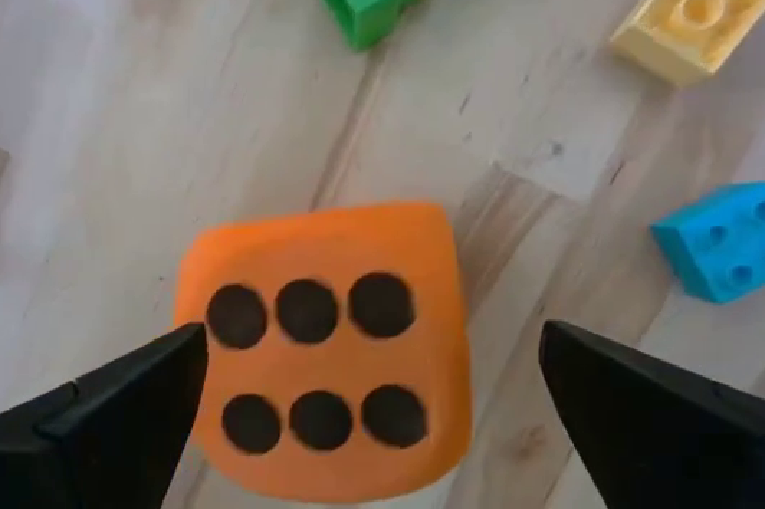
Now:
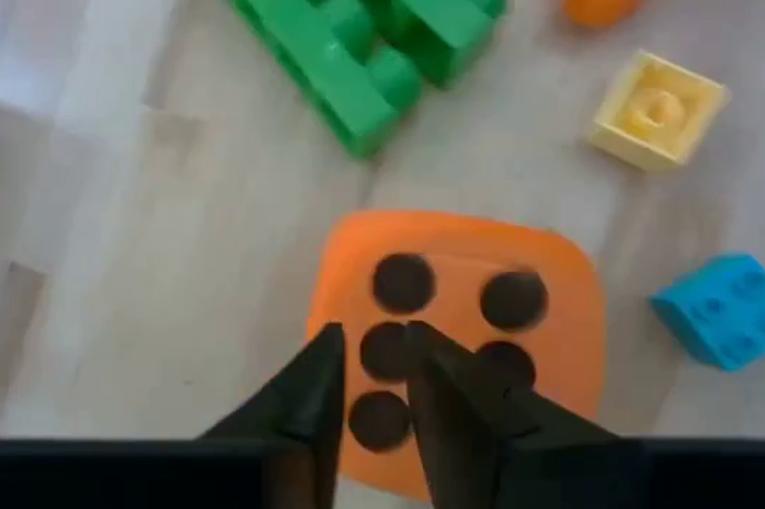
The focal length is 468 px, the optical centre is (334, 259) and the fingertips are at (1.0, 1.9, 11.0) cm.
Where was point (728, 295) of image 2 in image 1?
[736, 224]
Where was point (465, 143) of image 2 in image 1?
[476, 40]
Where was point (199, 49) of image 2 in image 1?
out of view
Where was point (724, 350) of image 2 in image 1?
[718, 281]
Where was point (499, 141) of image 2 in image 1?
[514, 40]
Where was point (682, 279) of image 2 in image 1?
[690, 206]
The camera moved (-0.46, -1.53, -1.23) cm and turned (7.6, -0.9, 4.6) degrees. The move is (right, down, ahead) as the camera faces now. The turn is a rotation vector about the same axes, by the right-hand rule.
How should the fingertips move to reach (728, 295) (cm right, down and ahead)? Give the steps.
Match in image 1: (736, 224)
Lens distortion: small
With the camera's turn undone = (736, 224) rotated by (-7.6, 0.9, -4.6) degrees = (745, 253)
Disparity in y = 253 - 295 = -42 px
Pixels from centre = 253 - 259 = -6 px
Depth = (focal length × move down - pixels from centre × move ahead) / disparity = (468 × (-1.53) - (-6) × (-1.23)) / (-42) = (-716.04 - 7.38) / (-42) = -723.42 / (-42) = 17.2 cm
Right of the camera ≈ 14.7 cm
Down from the camera ≈ 1.3 cm
From the fingertips = (right, down, depth) - fingertips = (14.7, 1.3, 17.2) - (1.0, 1.9, 11.0) = (13.7, -0.6, 6.2) cm
Between the fingers? no
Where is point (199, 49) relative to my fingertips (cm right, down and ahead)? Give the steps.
Match in image 1: out of view, so can't triangulate
Depth by eye ≈ 22.4 cm
Right of the camera = (x - centre x) × depth / focal length = (199 - 334) × 22.4 / 468 = -6.5 cm
Down from the camera = (y - centre y) × depth / focal length = (49 - 259) × 22.4 / 468 = -10.1 cm
From the fingertips = (right, down, depth) - fingertips = (-6.5, -10.1, 22.4) - (1.0, 1.9, 11.0) = (-7.5, -12.0, 11.4) cm
Between the fingers? no
